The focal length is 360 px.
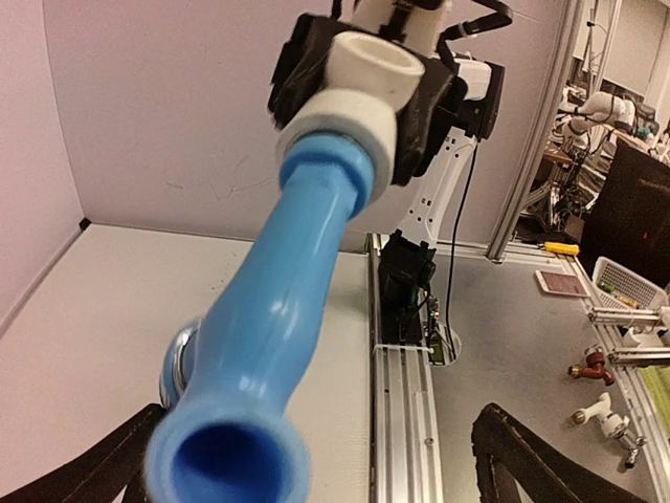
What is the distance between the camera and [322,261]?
7.3 cm

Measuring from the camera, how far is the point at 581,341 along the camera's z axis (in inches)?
23.31

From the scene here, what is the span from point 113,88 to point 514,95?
81.3cm

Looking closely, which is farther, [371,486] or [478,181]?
[478,181]

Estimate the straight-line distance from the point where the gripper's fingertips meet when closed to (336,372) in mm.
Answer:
475

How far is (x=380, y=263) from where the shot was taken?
0.578 m

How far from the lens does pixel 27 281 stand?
0.612 m

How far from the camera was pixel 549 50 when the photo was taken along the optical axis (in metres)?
0.503

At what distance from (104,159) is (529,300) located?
1.020 metres

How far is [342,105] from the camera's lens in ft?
0.321

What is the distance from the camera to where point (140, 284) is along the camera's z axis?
651mm

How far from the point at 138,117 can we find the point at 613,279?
162.1cm

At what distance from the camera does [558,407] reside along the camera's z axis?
1.568ft

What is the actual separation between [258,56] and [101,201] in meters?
0.556

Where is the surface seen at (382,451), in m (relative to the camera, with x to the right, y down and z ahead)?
(0.078, 0.283, 0.431)

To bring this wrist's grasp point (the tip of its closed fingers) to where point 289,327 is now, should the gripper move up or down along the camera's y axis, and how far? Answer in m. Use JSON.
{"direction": "up", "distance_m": 0.038}

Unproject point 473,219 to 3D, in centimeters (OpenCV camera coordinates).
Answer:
(33.2, -5.7, 75.5)

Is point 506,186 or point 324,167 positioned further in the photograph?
point 506,186

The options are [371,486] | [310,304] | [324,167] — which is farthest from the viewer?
[371,486]

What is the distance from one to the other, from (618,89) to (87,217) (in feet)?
15.121

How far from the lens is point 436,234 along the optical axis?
54.7 centimetres

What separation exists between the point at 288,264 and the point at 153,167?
77.8 centimetres

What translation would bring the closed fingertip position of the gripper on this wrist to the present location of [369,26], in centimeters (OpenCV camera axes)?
(2.3, -17.0, 7.5)

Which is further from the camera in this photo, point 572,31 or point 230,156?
point 230,156

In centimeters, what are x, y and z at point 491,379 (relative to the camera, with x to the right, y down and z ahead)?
(27.9, 22.8, 53.0)

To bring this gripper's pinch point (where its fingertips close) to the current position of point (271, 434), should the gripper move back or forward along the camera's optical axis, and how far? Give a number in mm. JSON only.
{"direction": "back", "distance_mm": 46}

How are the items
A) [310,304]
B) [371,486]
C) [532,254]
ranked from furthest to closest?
1. [532,254]
2. [371,486]
3. [310,304]
